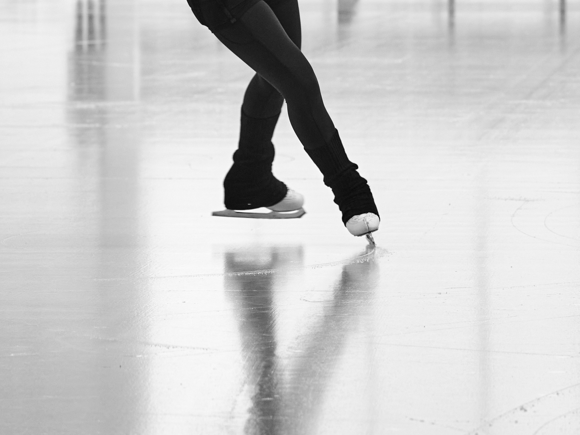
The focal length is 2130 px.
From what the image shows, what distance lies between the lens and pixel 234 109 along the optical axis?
35.7 feet

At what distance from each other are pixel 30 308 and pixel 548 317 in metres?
1.10

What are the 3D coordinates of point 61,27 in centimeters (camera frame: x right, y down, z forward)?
(-245, -204, 2291)

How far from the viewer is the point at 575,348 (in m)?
3.98

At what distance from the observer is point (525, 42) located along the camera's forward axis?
18.9 metres

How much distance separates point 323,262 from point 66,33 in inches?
635

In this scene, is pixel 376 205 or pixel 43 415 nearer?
pixel 43 415

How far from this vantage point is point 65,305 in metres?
4.61

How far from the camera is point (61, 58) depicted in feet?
53.9

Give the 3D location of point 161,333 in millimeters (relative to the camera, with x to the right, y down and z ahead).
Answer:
(-254, 229, 4216)

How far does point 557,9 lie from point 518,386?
25253mm

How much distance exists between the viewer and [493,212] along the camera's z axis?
6333 millimetres

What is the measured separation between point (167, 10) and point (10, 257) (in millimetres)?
24356

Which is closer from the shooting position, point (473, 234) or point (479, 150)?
point (473, 234)

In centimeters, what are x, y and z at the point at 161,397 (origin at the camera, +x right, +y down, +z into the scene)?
(-21, 30, 354)

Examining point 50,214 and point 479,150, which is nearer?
point 50,214

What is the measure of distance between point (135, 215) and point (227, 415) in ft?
9.74

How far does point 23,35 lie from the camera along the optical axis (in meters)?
20.5

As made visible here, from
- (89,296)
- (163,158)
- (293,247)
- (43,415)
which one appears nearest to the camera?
(43,415)

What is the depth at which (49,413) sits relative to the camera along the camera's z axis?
3412 millimetres

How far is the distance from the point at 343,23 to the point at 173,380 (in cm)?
2037

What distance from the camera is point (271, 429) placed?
3.29 m

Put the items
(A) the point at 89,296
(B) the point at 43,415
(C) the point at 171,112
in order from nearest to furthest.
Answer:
(B) the point at 43,415
(A) the point at 89,296
(C) the point at 171,112
